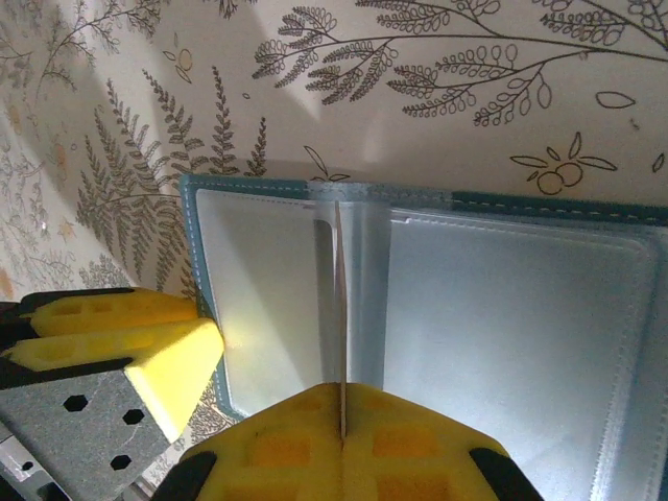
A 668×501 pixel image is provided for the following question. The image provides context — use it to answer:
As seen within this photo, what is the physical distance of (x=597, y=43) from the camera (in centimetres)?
7.7

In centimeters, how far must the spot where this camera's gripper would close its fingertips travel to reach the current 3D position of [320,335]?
4.0

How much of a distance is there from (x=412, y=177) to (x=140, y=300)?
0.124 meters

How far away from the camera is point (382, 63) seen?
0.103 metres

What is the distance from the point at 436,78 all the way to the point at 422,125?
0.011m

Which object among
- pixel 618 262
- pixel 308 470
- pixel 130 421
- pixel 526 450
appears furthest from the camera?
pixel 130 421

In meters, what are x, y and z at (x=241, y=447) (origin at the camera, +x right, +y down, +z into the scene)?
(-0.015, 0.032, 0.065)

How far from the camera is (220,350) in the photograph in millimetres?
162

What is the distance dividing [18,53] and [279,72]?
197 mm

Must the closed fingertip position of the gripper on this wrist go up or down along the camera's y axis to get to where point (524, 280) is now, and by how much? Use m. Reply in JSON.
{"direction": "up", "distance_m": 0.029}

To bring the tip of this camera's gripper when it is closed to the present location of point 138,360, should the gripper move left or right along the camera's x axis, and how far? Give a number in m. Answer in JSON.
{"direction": "left", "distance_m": 0.064}

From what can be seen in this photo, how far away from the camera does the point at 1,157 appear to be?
275mm

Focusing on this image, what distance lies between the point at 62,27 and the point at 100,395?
0.174 meters

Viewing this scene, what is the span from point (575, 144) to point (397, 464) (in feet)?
0.232

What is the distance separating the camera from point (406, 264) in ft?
0.364

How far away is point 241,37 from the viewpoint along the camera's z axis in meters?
0.128

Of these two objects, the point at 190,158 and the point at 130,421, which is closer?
the point at 130,421

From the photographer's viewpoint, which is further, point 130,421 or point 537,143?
point 130,421

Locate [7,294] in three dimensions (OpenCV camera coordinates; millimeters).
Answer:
(-279, 38, 341)

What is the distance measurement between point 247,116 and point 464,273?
3.37 inches

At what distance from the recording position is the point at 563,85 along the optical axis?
0.082m

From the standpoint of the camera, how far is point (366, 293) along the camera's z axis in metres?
0.119

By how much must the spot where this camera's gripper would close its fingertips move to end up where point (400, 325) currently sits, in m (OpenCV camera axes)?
(0.017, -0.014, 0.023)

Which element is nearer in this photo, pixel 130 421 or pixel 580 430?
pixel 580 430

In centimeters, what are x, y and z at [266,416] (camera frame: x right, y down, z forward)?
(-1.3, 3.1, 7.5)

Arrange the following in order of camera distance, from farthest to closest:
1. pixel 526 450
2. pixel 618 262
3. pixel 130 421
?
pixel 130 421
pixel 526 450
pixel 618 262

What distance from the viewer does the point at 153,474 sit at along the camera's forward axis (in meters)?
0.247
